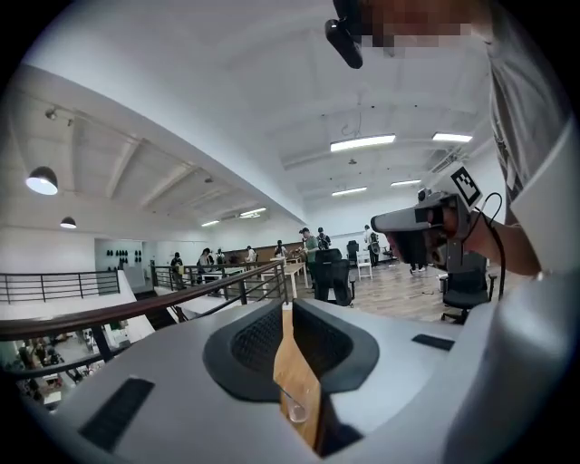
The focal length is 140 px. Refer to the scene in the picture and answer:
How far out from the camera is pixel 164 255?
14.349ft

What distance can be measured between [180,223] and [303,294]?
5711mm

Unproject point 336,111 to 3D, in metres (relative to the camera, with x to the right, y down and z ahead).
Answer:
(0.865, -2.156, 1.881)

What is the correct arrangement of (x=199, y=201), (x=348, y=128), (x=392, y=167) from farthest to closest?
(x=199, y=201) → (x=392, y=167) → (x=348, y=128)

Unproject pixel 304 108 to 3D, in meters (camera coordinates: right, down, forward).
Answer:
(0.287, -2.100, 1.837)

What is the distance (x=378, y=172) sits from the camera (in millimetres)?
3853

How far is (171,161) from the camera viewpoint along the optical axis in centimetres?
242.0

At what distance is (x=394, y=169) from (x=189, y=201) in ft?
23.392

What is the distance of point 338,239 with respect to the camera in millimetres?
5101

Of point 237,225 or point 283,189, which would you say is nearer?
point 283,189

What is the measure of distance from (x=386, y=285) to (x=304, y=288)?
81.93 inches

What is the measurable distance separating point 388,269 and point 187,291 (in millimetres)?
4858

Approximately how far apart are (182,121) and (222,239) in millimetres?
5343

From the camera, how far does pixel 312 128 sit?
2268mm

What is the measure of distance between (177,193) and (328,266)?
484.2cm

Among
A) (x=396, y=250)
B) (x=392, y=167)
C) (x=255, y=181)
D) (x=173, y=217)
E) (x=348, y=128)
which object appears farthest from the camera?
(x=173, y=217)

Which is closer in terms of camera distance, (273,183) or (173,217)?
(273,183)

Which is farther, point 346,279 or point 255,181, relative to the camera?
point 255,181

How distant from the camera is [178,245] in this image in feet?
15.967

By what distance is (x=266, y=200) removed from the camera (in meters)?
2.369

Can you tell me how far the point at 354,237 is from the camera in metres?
4.951

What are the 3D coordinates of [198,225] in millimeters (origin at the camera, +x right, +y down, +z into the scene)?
(-3967, -298, 5392)

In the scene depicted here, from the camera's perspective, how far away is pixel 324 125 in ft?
7.249
